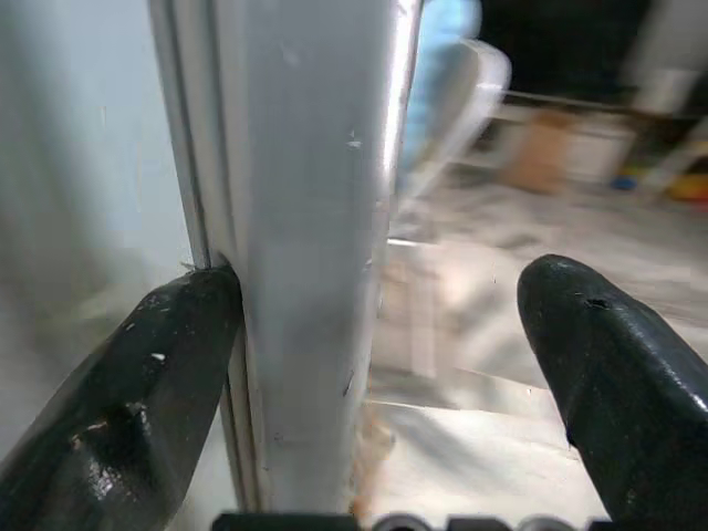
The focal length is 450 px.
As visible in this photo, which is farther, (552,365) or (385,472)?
(385,472)

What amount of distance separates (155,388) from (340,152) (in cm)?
4.7

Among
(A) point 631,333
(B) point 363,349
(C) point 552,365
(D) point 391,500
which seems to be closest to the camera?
(A) point 631,333

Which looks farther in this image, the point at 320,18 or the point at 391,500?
the point at 391,500

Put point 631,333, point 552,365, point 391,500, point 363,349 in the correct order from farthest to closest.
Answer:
point 391,500
point 363,349
point 552,365
point 631,333

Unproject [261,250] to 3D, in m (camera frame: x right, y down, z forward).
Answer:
(-0.019, -0.003, 0.090)

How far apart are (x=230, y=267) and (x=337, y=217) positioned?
0.029m

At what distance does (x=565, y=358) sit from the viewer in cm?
8.4

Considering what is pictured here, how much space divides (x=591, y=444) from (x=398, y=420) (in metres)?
0.998

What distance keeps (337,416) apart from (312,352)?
29 millimetres

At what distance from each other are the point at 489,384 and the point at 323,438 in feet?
3.550

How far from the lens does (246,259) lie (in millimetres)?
92

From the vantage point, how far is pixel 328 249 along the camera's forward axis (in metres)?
0.089

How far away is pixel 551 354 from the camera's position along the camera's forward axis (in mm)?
90

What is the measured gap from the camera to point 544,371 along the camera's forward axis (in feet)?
0.310

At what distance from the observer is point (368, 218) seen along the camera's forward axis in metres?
0.087

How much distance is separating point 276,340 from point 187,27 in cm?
6.4

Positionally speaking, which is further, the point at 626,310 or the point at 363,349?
the point at 363,349

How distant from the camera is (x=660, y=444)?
6.1 cm

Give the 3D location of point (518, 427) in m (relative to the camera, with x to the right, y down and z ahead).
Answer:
(0.371, 0.374, 1.031)

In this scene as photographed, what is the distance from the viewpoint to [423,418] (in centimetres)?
102.7

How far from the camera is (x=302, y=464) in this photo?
5.26 inches

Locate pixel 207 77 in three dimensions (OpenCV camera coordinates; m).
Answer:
(-0.025, -0.032, 0.077)
